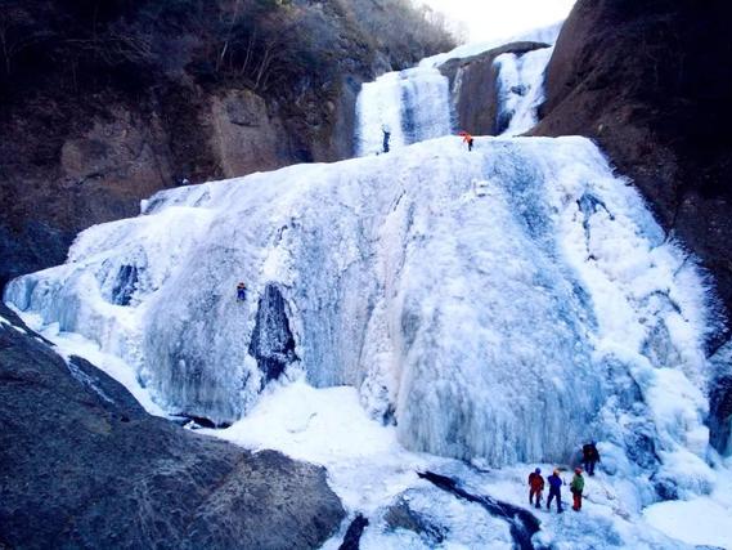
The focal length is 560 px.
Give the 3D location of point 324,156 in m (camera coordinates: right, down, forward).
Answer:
(-2.29, -6.58, 31.07)

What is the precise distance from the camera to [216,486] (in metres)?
10.6

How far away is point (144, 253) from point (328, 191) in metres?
6.66

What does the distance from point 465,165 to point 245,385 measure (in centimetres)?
916

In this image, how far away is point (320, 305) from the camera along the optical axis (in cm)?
1643

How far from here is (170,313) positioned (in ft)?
55.3

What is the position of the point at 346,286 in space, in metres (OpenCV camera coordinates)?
(-0.58, 0.35, 16.67)

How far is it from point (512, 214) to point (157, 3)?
849 inches

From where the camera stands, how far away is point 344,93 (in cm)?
3338

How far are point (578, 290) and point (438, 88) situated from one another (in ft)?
67.6

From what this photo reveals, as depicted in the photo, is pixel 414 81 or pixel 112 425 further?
pixel 414 81

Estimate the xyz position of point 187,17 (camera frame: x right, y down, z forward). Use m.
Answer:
(-9.36, -13.47, 29.27)

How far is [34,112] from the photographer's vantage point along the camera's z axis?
23830mm

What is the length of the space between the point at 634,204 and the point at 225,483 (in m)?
13.6

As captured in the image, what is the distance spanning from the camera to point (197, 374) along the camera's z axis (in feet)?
51.0

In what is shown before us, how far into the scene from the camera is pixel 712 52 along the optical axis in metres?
18.5

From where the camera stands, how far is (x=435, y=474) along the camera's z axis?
11.8 meters

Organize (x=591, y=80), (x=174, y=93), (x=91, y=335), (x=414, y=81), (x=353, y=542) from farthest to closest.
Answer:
(x=414, y=81)
(x=174, y=93)
(x=591, y=80)
(x=91, y=335)
(x=353, y=542)

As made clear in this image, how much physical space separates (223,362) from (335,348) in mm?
3125

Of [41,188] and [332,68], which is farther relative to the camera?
[332,68]

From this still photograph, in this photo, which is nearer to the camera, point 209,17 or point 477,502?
point 477,502

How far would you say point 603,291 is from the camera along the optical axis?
14845mm

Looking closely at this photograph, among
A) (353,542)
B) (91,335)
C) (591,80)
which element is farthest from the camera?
(591,80)
